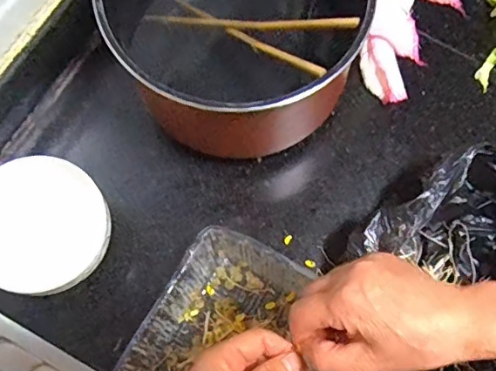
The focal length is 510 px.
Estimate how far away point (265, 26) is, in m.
0.47
